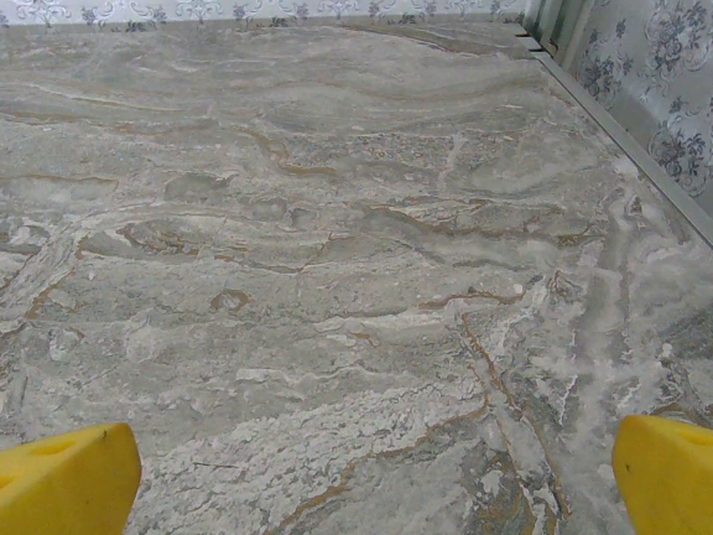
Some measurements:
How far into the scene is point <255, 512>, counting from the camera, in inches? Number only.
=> 5.9
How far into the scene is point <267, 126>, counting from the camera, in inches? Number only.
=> 11.2
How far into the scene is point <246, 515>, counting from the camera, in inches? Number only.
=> 5.8
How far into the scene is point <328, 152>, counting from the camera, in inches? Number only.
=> 10.7
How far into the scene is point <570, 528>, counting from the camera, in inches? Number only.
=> 5.9
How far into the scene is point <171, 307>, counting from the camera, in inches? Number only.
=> 7.8
